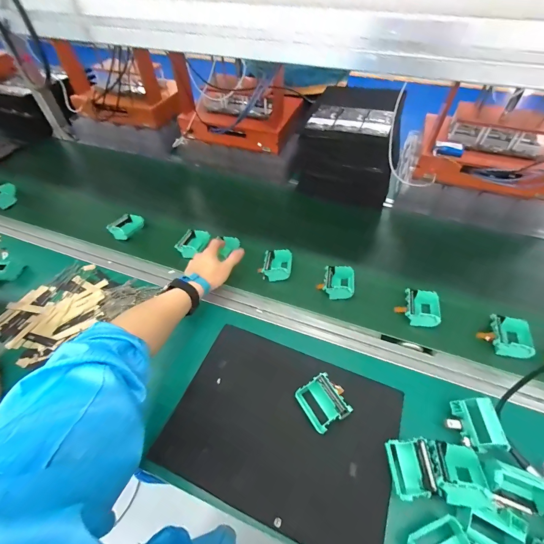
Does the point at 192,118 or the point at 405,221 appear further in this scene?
the point at 192,118

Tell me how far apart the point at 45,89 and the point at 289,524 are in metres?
1.32

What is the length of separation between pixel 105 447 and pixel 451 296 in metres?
0.76

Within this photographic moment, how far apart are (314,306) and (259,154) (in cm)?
50.1

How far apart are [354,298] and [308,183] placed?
1.123 feet

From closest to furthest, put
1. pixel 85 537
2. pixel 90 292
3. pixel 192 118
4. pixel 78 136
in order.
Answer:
pixel 85 537 < pixel 90 292 < pixel 192 118 < pixel 78 136

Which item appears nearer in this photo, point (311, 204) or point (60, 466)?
point (60, 466)

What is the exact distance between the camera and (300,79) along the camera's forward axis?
0.99 metres

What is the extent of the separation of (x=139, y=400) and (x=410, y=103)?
3.420 feet

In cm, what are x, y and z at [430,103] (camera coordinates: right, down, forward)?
(48.0, -51.1, 86.3)

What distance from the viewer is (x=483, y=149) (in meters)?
0.71

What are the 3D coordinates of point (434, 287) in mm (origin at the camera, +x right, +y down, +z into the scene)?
(418, 39, 732)

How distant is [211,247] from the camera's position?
0.62m

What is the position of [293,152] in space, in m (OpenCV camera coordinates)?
(0.066, -0.365, 0.872)

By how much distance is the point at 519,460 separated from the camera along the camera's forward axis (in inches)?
16.26

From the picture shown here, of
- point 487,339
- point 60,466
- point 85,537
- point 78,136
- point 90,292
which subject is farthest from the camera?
point 78,136

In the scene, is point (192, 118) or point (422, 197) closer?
point (422, 197)

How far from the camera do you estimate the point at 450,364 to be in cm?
51.7

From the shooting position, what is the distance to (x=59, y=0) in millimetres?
308

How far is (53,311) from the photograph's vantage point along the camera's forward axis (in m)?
0.60

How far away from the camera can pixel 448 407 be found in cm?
46.8

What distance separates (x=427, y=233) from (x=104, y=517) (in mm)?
796

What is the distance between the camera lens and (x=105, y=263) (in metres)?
0.70
